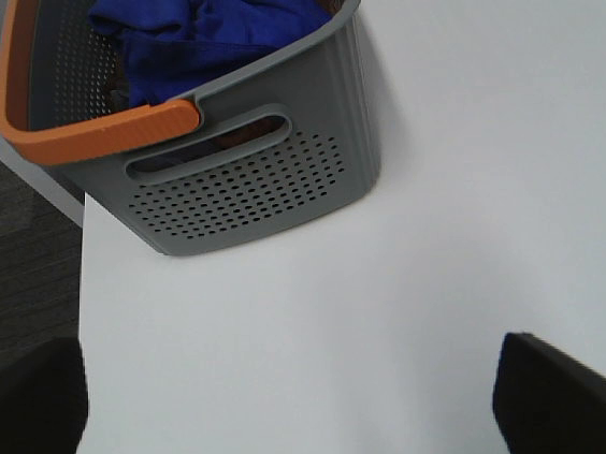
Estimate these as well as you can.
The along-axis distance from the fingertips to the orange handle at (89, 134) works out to 23.0 cm.
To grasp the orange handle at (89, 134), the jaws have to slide left.
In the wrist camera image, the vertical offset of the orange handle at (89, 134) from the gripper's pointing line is 1.3 cm up.
